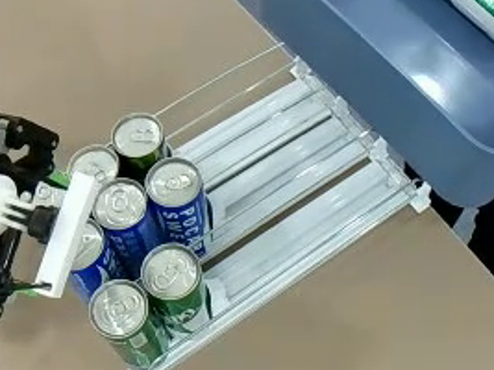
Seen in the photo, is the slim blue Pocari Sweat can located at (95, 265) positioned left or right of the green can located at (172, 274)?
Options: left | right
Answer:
left
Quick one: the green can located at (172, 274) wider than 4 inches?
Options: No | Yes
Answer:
No
